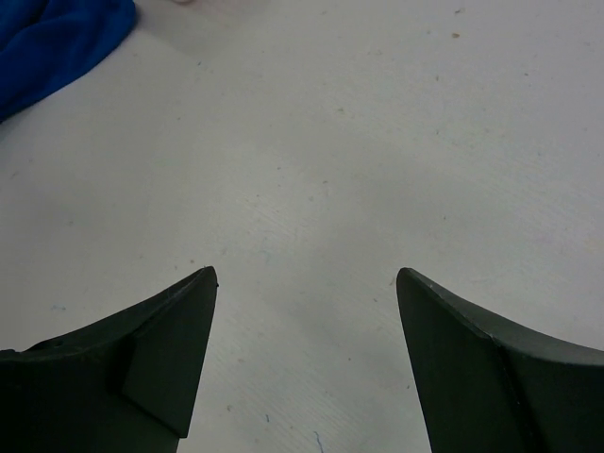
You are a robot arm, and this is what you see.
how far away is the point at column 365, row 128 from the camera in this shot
roughly 0.326 meters

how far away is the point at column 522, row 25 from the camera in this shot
roughly 0.326 meters

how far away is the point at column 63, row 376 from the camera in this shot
roughly 0.057 meters

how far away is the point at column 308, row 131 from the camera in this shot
roughly 0.335 meters

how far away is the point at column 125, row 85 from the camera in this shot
roughly 0.384 meters

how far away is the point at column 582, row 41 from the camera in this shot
roughly 0.313 meters

